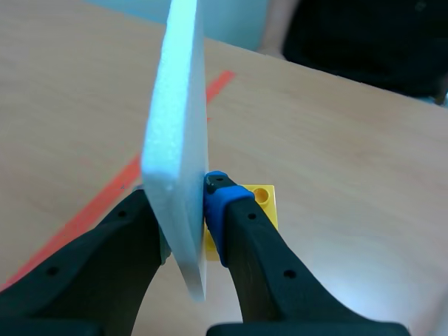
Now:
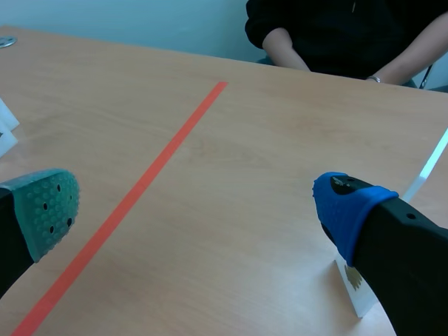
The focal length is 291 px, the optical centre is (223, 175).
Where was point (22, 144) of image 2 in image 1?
out of view
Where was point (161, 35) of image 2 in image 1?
[155, 14]
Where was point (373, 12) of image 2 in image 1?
[410, 17]
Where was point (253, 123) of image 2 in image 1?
[268, 128]
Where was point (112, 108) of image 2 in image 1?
[81, 86]
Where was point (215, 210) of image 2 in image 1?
hidden
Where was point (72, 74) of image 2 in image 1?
[35, 37]
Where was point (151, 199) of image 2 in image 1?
hidden
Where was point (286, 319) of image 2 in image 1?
out of view
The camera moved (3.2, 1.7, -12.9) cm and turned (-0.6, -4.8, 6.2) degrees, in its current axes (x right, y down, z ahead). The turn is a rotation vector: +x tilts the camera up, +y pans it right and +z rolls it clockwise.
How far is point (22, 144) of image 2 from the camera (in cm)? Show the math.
In image 1: out of view, so can't triangulate
Depth ≈ 50.1 cm
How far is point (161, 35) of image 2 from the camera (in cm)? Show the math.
In image 1: (155, 14)
Lens distortion: small
Corrected for the turn = (155, 14) rotated by (0.6, 4.8, -6.2) degrees = (163, 20)
Shift in y = 20 - 35 = -15 px
Pixels from centre = 20 - 175 = -155 px
Depth = (focal length · move down - pixels from centre · move ahead) / shift = (291 · 1.7 - (-155) · (-12.9)) / (-15) = (494.7 - 1999.5) / (-15) = -1504.8 / (-15) = 100.3 cm
